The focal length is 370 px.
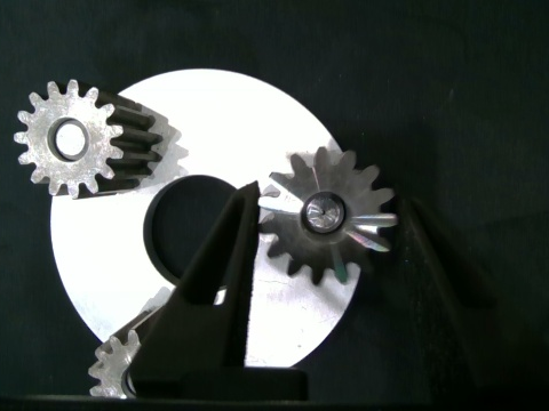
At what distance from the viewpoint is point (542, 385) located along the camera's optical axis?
6.1 cm

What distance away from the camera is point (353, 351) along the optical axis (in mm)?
163

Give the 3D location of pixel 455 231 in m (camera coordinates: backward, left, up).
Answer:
(-0.152, -0.076, -0.011)

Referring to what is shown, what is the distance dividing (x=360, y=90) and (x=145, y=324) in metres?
0.129

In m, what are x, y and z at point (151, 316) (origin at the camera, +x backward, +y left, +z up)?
(-0.157, 0.051, -0.046)

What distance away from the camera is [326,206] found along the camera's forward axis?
0.401 feet

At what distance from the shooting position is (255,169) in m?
0.156

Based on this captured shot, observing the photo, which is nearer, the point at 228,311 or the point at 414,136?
the point at 228,311

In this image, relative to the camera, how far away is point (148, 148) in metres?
0.158

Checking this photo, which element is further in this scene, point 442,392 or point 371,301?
point 371,301

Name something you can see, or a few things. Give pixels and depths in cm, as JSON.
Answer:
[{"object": "round silver plate", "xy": [214, 114], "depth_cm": 15.7}, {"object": "smaller gear", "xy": [321, 217], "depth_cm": 12.3}]

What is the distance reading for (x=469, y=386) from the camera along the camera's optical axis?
0.066 metres

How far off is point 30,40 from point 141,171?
0.272 feet

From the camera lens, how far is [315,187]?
121mm

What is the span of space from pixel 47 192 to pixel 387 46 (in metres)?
0.164

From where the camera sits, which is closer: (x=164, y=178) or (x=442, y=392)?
(x=442, y=392)

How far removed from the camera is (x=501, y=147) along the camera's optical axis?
0.480ft

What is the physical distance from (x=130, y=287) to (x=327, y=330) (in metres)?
0.089
